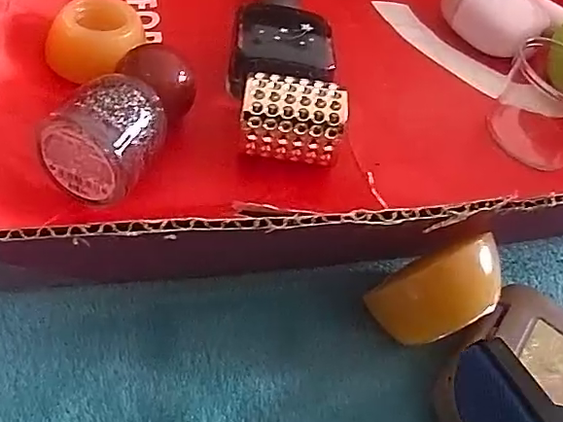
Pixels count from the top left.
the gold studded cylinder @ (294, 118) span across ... 3 cm.
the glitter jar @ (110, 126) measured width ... 3 cm.
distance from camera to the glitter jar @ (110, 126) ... 16 cm.
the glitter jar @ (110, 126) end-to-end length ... 5 cm.
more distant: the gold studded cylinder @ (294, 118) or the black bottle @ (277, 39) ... The black bottle.
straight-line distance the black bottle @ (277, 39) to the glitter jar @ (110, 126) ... 7 cm.
